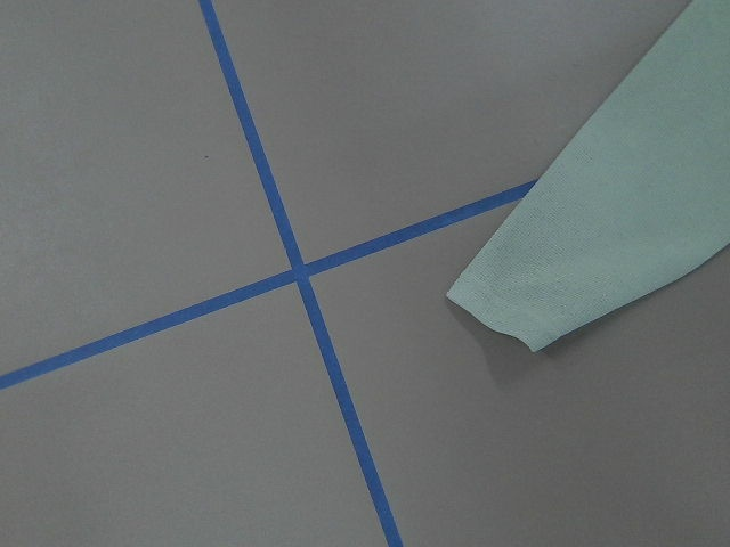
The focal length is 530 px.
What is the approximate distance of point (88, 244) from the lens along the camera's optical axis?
1.354 feet

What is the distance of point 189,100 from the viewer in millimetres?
423

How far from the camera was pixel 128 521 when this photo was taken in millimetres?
386

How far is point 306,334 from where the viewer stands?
397 millimetres

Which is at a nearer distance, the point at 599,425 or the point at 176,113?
the point at 599,425

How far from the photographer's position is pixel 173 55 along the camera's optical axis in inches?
16.87

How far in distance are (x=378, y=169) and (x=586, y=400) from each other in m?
0.23

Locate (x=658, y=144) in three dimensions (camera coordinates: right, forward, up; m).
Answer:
(0.222, 0.401, 0.100)

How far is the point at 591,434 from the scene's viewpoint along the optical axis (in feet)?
1.25

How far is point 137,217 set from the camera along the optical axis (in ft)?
1.36

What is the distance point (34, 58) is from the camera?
433mm

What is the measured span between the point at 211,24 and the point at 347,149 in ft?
0.51

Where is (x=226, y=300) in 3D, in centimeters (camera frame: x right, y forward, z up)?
(-10.6, 40.3, -1.8)

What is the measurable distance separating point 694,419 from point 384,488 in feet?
0.74

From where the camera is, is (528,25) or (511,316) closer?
(511,316)

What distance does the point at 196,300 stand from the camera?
15.90 inches

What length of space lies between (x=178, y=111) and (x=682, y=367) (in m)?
0.43

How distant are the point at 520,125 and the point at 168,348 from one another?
0.32 m

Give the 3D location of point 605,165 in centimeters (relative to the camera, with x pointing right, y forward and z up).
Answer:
(18.1, 40.0, 8.4)

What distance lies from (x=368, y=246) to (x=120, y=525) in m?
0.28

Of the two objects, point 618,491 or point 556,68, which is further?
point 556,68
